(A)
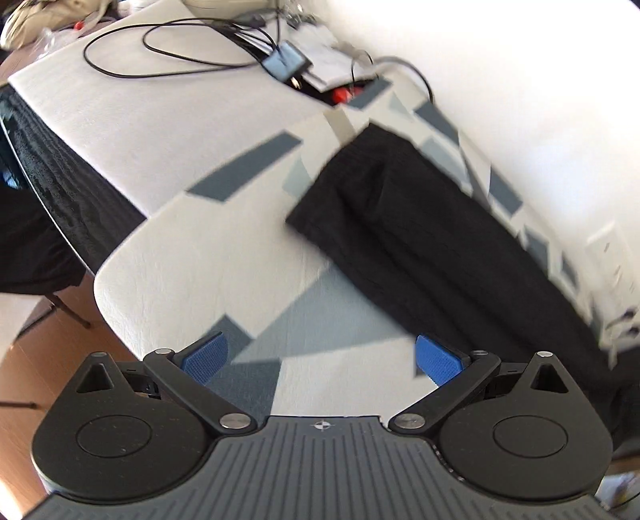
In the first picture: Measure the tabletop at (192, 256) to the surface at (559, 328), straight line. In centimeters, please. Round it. 53
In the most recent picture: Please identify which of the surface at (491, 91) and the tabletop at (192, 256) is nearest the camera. tabletop at (192, 256)
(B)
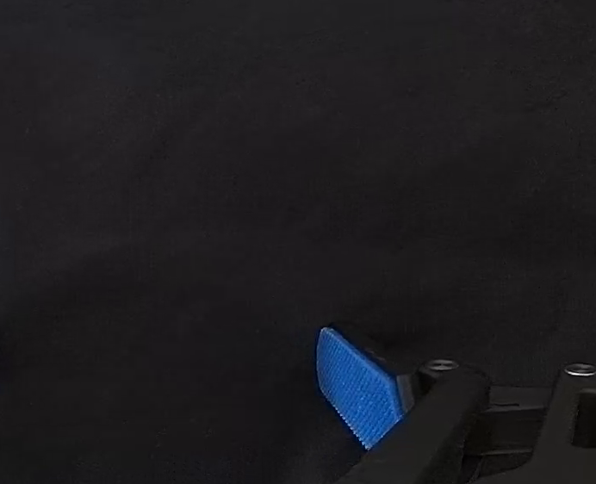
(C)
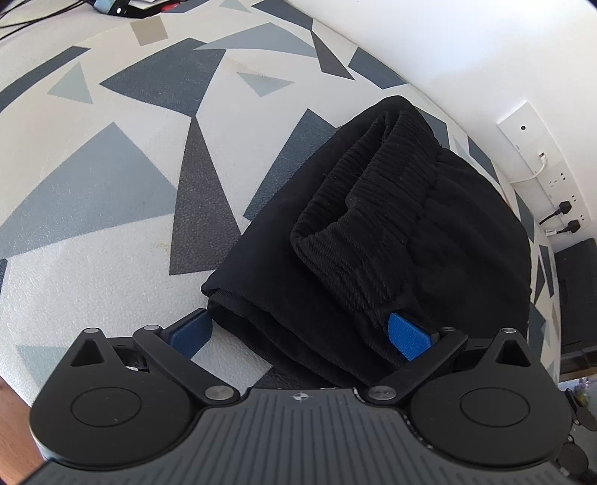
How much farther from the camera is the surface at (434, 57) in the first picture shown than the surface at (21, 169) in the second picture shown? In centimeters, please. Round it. 22
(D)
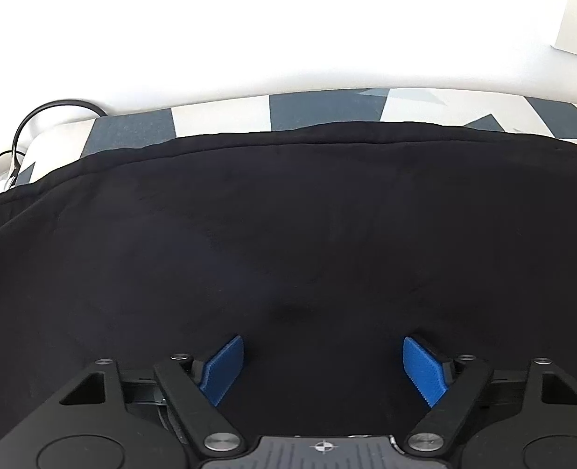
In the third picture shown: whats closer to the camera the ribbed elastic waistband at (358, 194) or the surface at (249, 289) surface at (249, 289)
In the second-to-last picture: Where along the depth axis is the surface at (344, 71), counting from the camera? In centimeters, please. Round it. 33
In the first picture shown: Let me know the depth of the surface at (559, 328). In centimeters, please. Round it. 37
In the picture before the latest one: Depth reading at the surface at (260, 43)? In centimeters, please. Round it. 28
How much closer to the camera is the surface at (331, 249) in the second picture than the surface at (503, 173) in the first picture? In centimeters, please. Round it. 31
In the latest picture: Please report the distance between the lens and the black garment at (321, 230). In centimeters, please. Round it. 19
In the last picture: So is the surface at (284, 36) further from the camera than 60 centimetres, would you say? No
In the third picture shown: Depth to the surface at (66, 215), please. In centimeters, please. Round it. 13
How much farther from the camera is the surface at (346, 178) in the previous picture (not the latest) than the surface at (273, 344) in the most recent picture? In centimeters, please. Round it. 3
